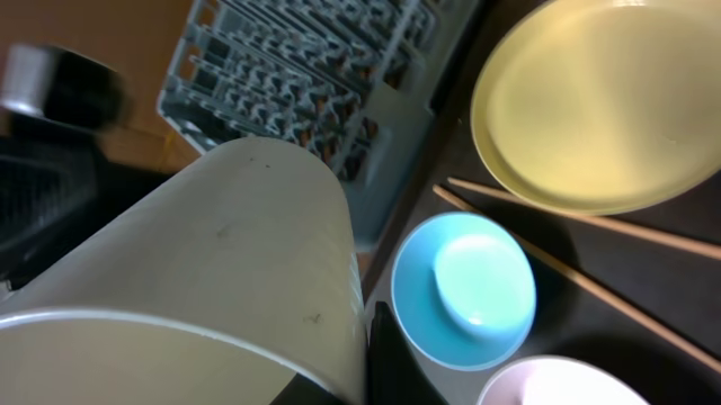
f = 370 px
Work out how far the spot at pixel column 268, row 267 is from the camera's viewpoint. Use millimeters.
about 73 millimeters
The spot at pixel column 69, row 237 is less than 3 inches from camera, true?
no
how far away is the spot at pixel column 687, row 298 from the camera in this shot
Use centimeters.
about 23.3 centimeters
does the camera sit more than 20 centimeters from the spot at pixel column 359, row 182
yes
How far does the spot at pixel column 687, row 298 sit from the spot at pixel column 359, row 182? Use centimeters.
about 25.2 centimeters
